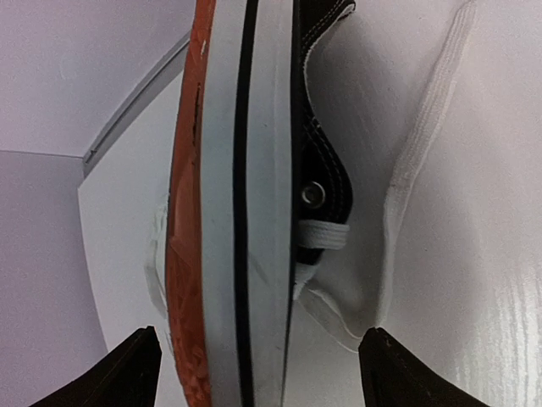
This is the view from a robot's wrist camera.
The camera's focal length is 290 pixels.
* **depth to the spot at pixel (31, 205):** 0.29 m
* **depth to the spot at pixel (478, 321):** 0.08 m
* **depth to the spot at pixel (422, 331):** 0.10 m
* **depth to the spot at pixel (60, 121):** 0.28 m
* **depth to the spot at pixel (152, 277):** 0.21 m
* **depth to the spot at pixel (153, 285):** 0.21 m
